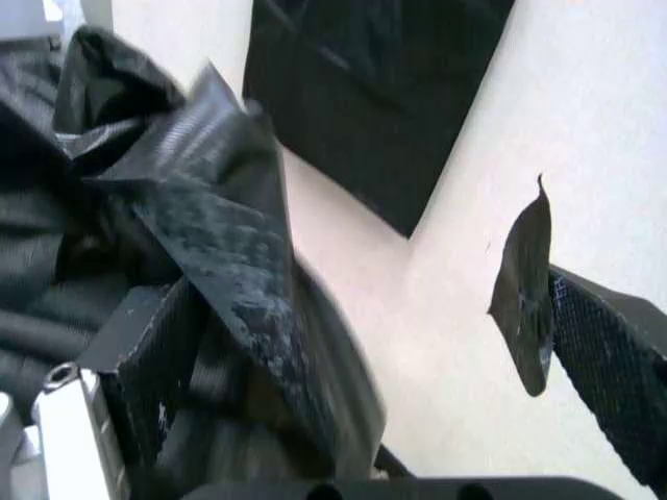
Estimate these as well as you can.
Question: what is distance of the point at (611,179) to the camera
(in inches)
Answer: It's roughly 13.3 in from the lens.

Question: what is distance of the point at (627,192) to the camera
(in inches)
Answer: It's roughly 13.1 in from the lens.

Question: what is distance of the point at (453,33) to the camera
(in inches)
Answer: It's roughly 13.9 in from the lens.

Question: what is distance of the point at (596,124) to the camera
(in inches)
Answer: It's roughly 13.0 in from the lens.

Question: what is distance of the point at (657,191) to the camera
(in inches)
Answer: It's roughly 12.6 in from the lens.

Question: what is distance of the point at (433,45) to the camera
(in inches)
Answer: It's roughly 14.3 in from the lens.

